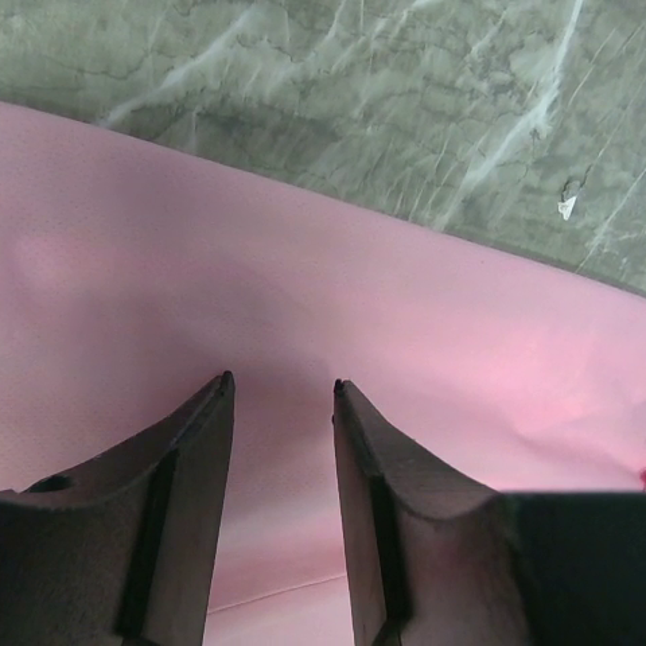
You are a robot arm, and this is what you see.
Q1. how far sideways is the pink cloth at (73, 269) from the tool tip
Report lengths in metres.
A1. It's 0.049 m to the left.

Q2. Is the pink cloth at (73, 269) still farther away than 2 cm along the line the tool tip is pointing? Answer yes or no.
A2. no

